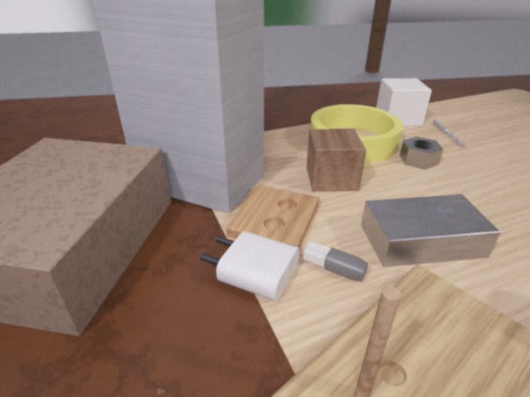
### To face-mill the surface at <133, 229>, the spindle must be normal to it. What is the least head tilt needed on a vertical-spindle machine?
90 degrees

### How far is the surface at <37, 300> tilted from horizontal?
90 degrees

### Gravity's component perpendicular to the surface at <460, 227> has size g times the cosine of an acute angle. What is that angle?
0 degrees

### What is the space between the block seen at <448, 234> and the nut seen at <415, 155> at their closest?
74 millimeters

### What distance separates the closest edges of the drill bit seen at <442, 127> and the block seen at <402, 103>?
15 millimeters

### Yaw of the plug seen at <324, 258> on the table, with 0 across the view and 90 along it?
31 degrees

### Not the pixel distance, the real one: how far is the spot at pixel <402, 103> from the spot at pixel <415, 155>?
96 millimeters

